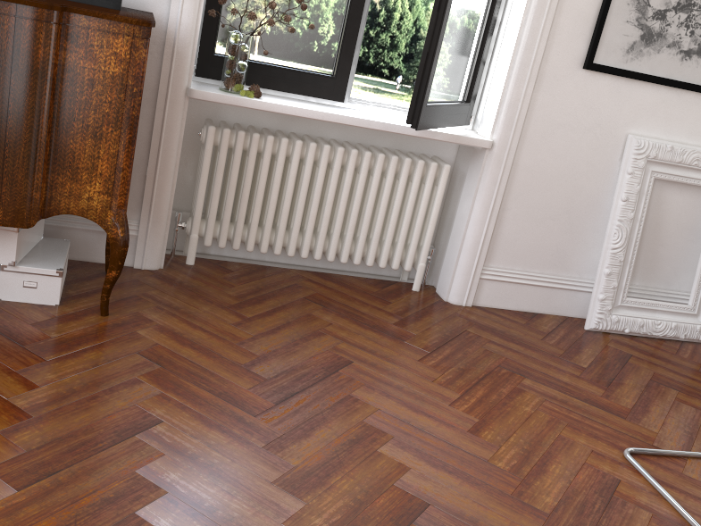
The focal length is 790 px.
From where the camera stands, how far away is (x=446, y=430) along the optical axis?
2970 millimetres

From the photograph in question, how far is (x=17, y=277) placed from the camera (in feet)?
10.3

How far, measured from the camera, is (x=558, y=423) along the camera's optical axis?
324 centimetres

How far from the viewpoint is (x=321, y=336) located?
11.6 ft

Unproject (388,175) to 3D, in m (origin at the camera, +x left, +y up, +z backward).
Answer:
(-0.19, 0.46, -4.13)

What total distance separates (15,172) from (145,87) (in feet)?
2.88

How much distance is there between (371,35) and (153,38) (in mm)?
3892

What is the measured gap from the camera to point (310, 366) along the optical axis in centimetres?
322

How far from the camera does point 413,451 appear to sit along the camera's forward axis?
9.10 feet

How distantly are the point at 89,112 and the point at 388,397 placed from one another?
1.58 metres

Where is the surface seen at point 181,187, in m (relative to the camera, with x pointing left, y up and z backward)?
(0.89, 0.40, -4.14)

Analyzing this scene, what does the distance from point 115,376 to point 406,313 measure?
5.50 ft

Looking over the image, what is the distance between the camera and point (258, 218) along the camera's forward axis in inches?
158

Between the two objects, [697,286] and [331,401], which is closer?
[331,401]

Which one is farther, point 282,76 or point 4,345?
point 282,76

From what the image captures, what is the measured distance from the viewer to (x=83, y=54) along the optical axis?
9.32ft

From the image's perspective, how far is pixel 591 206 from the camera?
4.35 m

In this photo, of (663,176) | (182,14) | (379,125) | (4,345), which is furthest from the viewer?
(663,176)

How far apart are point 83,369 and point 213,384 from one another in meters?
0.47

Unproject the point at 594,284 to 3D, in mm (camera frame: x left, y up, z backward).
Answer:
(-1319, -115, -4374)

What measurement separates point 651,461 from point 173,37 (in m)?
2.65

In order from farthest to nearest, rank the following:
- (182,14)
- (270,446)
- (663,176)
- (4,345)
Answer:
(663,176), (182,14), (4,345), (270,446)

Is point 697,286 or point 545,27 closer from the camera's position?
point 545,27
